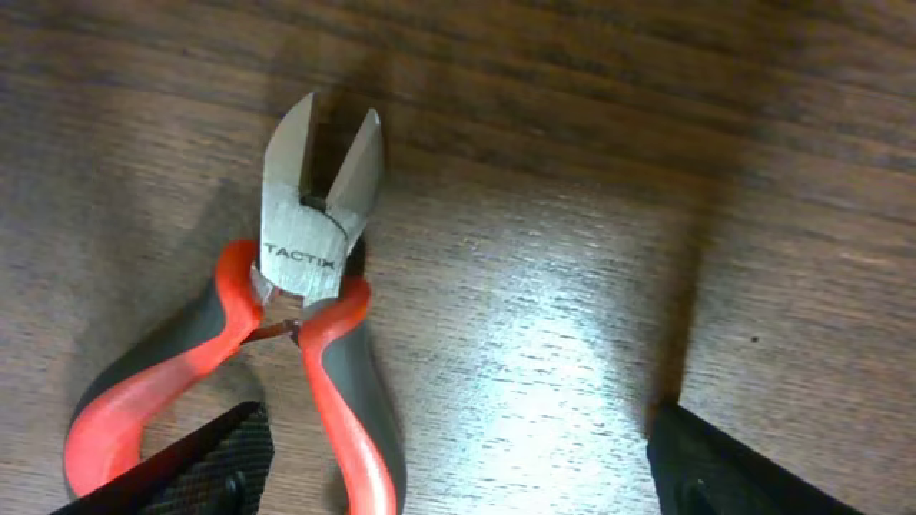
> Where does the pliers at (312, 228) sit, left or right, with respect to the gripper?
Left.
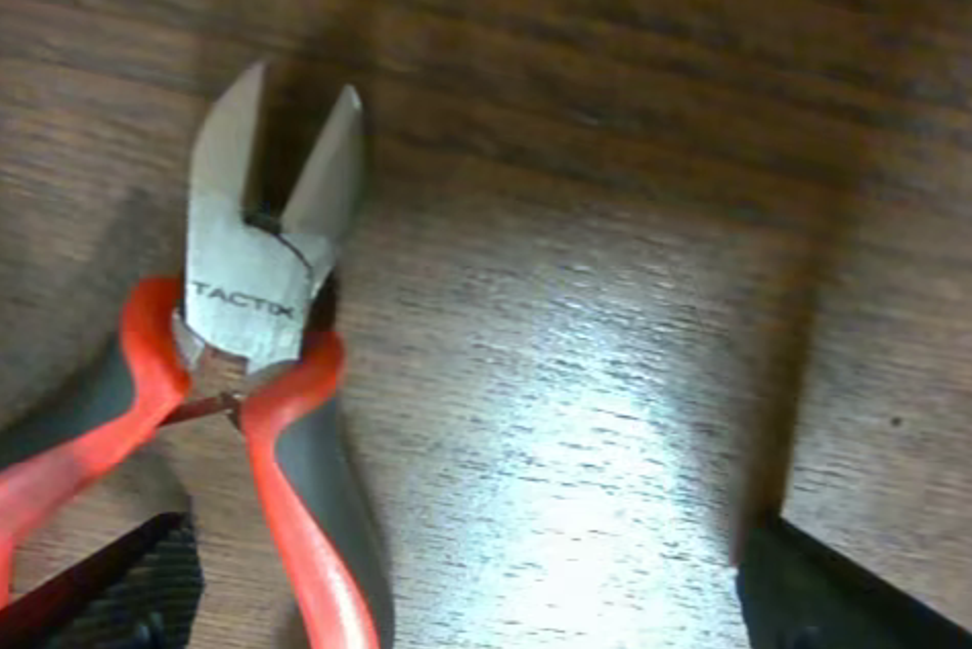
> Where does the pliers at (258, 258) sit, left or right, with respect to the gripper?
Left.
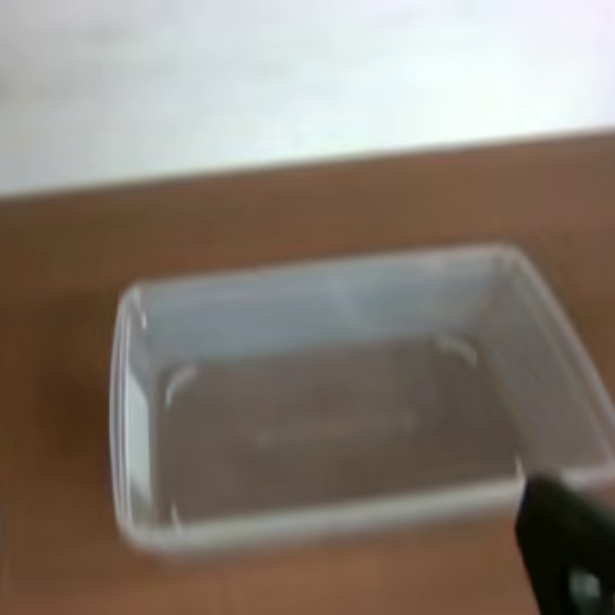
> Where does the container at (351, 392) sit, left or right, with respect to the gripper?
Right.
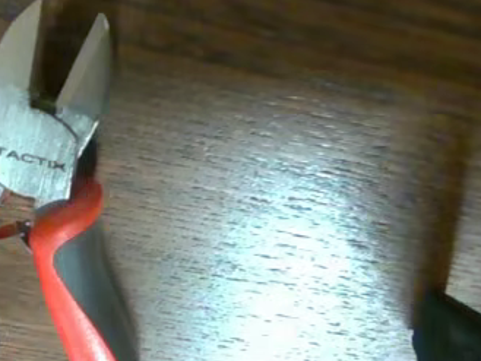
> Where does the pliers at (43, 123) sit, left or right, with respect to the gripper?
Left.
